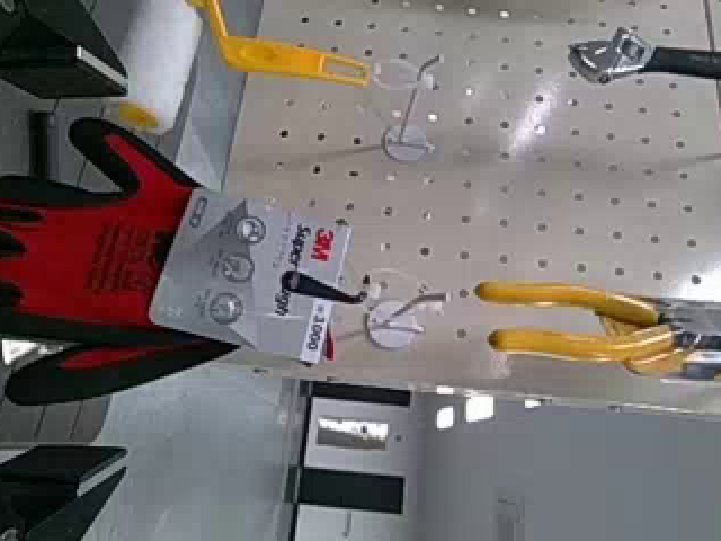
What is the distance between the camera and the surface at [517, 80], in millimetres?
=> Approx. 406 millimeters.
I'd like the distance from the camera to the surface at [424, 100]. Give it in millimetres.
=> Approx. 397 millimeters.
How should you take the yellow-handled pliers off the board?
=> Grip the handles, avoid the jaws
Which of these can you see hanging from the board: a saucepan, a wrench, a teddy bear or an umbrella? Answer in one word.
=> Wrench
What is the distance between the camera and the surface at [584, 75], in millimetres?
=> Approx. 310 millimeters.
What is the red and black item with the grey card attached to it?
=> A pair of work gloves
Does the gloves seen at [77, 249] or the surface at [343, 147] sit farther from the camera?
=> The surface at [343, 147].
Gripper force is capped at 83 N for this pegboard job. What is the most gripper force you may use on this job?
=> The gripper force may not go above 83 N.
